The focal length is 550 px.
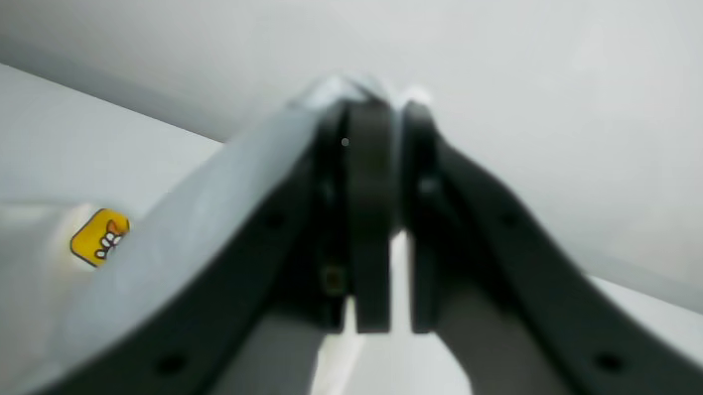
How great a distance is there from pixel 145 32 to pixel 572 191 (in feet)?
1.813

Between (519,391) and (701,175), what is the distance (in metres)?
0.672

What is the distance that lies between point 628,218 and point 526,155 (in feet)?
0.529

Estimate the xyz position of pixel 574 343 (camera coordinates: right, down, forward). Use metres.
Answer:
(0.025, 0.016, 0.060)

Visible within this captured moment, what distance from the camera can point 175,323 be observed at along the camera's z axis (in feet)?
0.219

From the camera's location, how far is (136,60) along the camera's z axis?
0.681 meters

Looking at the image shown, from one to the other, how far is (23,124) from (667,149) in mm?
698

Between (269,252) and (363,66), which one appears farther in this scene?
(363,66)

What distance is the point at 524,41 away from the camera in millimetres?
564

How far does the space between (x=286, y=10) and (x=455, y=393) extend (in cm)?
42.9

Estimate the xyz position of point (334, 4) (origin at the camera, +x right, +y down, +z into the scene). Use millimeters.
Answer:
(-18, -210, 585)

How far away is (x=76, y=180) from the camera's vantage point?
1.756 ft

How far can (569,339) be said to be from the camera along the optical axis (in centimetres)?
6.0

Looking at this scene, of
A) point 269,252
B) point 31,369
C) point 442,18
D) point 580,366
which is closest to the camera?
point 580,366

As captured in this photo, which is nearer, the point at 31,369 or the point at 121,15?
the point at 31,369

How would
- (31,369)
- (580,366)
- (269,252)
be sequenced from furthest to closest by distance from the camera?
(31,369) → (269,252) → (580,366)

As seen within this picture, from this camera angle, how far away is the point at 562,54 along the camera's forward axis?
56.4cm

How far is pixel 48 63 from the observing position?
0.711m

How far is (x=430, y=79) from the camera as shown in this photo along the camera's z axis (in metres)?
0.614

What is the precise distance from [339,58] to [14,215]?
35.1cm

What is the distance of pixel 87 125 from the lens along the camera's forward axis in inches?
23.42

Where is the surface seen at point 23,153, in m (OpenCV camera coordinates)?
(-0.313, -0.043, 0.544)

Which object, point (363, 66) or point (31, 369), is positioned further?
point (363, 66)
